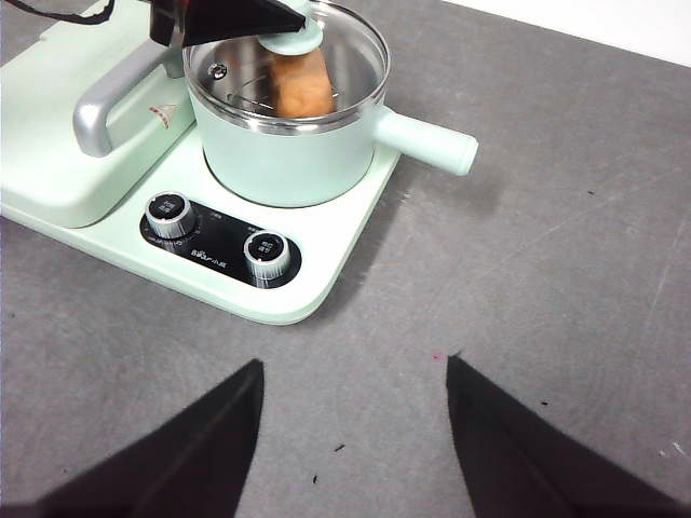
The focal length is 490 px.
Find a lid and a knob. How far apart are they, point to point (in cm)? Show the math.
Lid: at (227, 70), depth ≈ 39.7 cm
Knob: at (171, 216), depth ≈ 36.8 cm
Difference in the image plane ≈ 12.6 cm
Depth difference = 39.7 - 36.8 = 2.9 cm
Total distance = √(difference in the image plane² + depth difference²) = √(12.6² + 2.9²) = 12.9 cm
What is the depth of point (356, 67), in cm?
39.2
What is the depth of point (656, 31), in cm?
63.8
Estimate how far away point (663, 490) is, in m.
0.35
